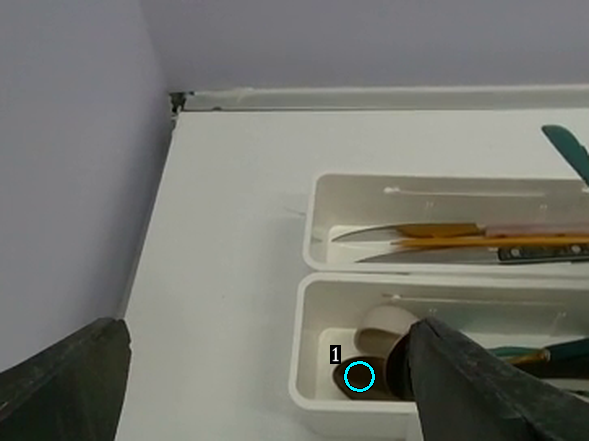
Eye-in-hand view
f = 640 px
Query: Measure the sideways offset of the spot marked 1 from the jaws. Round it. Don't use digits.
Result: Right five centimetres
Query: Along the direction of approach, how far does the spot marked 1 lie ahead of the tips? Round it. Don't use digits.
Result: Eleven centimetres
